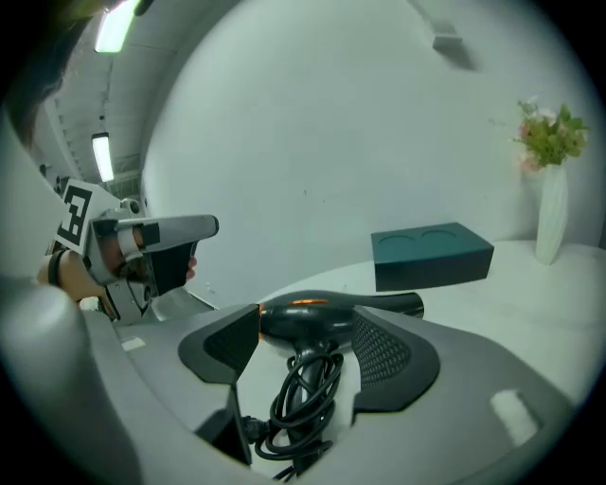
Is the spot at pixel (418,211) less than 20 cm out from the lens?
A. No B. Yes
A. No
